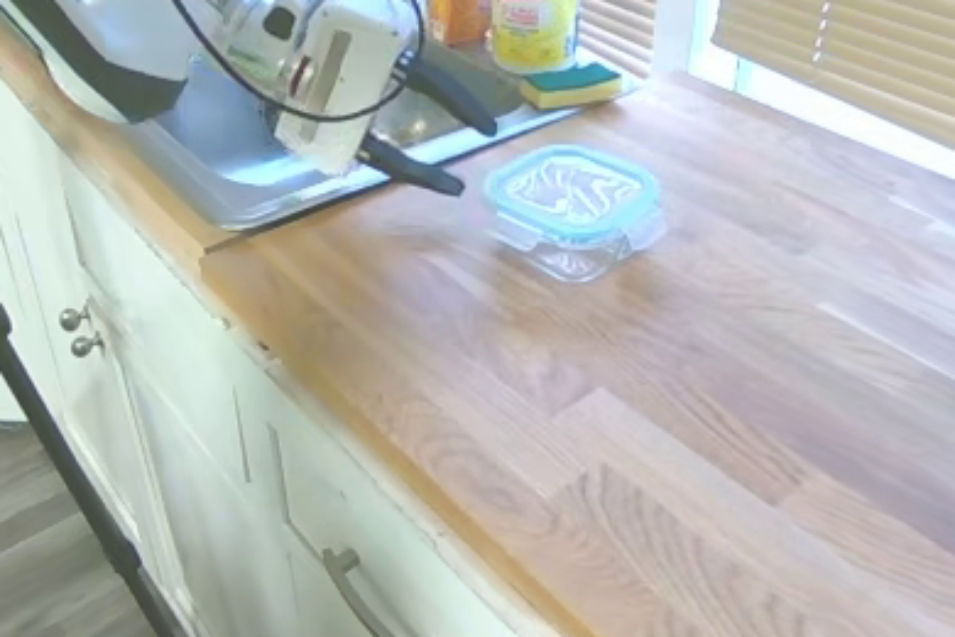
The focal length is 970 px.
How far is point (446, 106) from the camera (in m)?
0.801
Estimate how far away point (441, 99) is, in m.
0.797
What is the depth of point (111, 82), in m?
0.680
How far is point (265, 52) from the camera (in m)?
0.790
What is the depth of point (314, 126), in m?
0.864
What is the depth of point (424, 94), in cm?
80.0
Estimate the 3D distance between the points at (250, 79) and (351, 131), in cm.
9.6
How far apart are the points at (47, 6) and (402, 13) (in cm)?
26.4
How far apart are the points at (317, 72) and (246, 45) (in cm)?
6.2
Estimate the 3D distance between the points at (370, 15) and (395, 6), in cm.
2.5
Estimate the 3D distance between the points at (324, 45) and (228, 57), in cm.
8.2
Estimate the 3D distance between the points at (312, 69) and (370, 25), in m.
0.086
